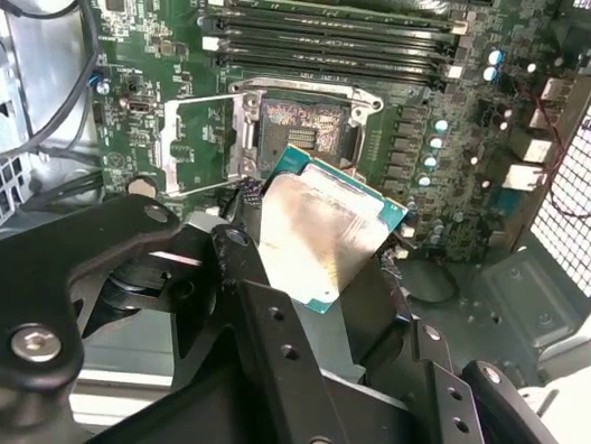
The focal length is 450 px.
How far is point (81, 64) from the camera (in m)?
0.30
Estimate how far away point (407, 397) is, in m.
0.10
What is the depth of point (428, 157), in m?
0.31
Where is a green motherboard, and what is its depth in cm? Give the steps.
Pixel: (399, 92)
Edges: (97, 130), (512, 130)
Size in the image = 512 - 97 = 415 px
Real size ≈ 28.6 cm
Depth = focal length * real size / size in the image = 450 * 28.6 / 415 = 31.0 cm
